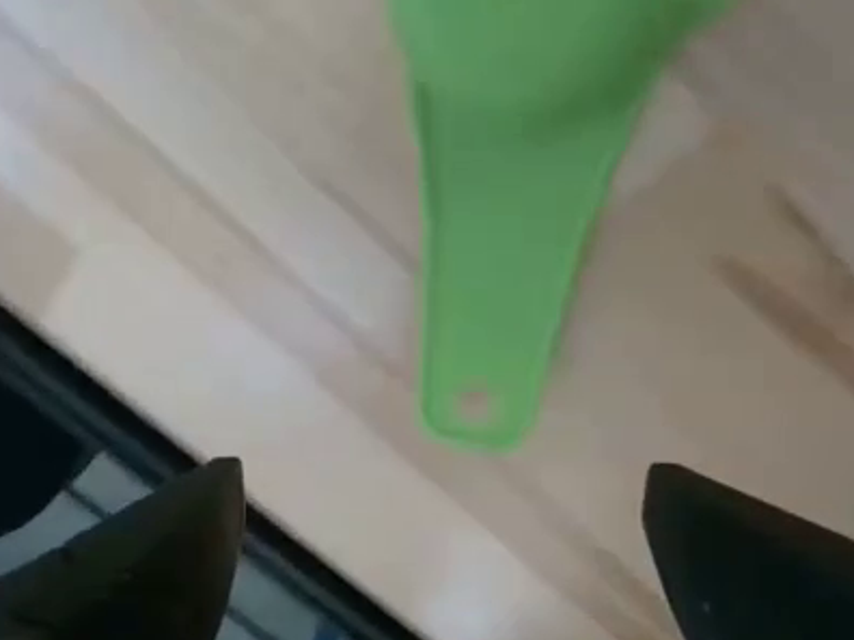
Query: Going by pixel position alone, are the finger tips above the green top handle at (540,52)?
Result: no
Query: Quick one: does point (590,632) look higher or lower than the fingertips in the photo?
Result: lower
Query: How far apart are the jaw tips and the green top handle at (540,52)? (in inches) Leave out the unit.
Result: 2.7
